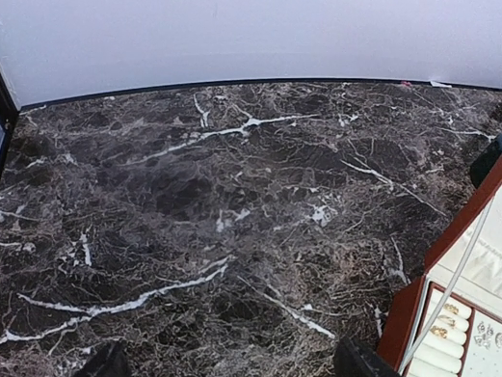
right of the claw: the lid? Write 1 for yes and 0 for no.
Answer:
1
Please tell me if, in the camera image, the end effector must shift up or down to be aimed at the box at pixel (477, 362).
Answer:
down
Does the box lie on the left-hand or right-hand side of the gripper?
Answer:
right
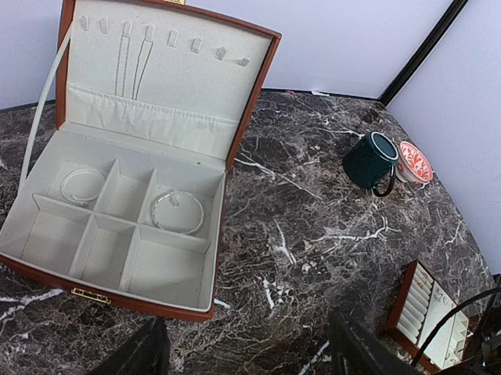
right of the claw: the dark green mug? Write 1 for yes and 0 for no.
Answer:
1
Does the wooden box at pixel (113, 222) lie on the left-hand or right-hand side of the gripper?
Answer:
left
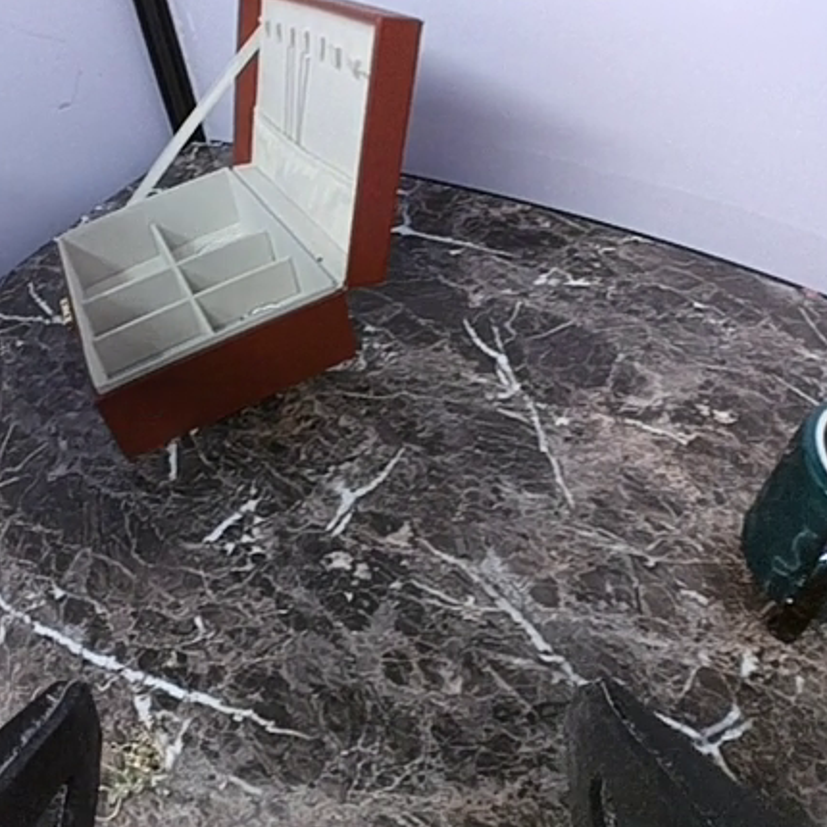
right of the claw: the wooden box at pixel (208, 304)? Write 1 for yes and 0 for no.
Answer:
0
